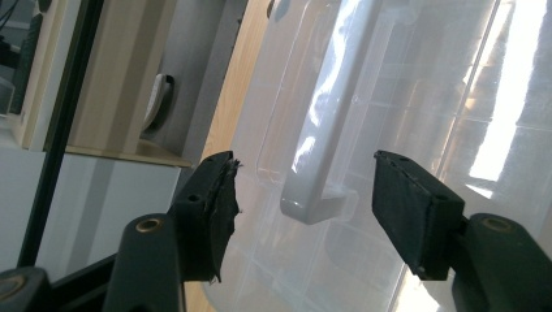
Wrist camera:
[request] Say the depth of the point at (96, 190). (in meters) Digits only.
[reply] 1.27
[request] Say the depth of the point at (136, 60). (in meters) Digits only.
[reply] 1.29
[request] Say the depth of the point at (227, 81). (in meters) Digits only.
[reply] 0.52
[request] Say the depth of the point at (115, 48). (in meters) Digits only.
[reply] 1.22
